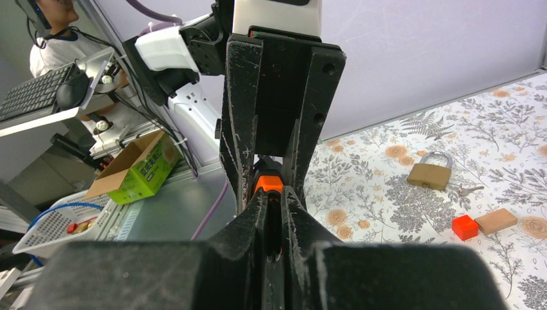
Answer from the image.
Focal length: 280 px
Measured point to point, the point at 169,216 and the small loose key located at 466,190 are 27 inches apart.
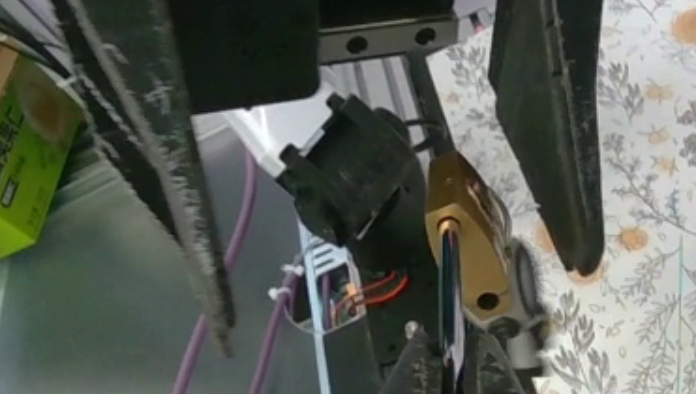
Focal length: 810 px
Measured point to point, the brass padlock located at 469,239 and the point at 376,265 are 18 inches apart.
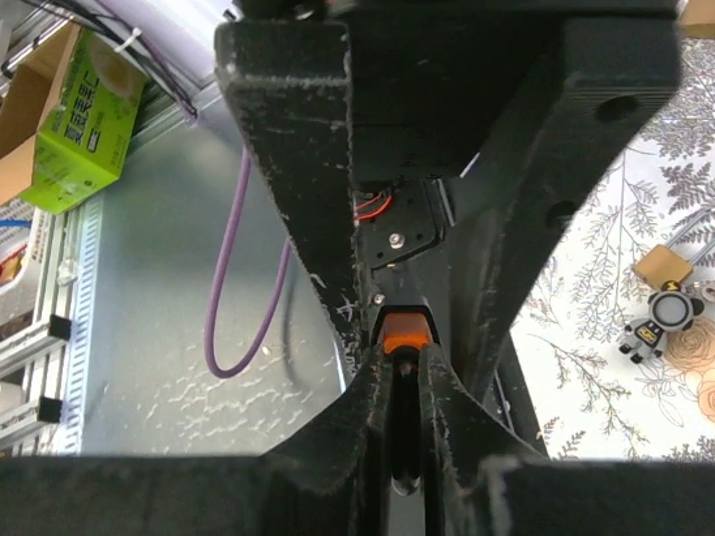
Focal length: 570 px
Measured point to point, the spare brass padlock located at 667,265 and the point at 325,201 are 13 inches apart.
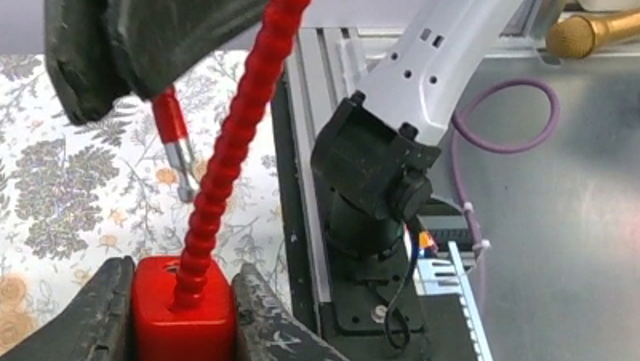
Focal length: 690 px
Measured point to point, the point at 23,334 and the point at 13,232 are 4 inches apart.
